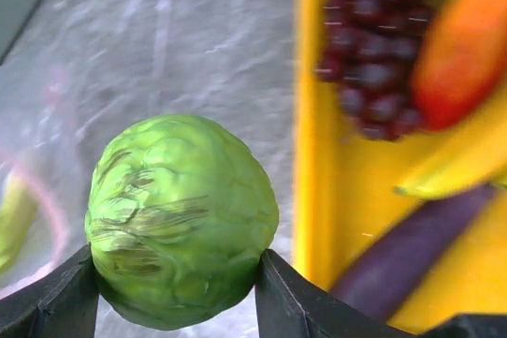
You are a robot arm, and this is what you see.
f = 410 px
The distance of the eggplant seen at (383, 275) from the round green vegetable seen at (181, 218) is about 24.4 centimetres.
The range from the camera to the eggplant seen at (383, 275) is 30.2 centimetres.
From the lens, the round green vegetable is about 11.0 centimetres away.
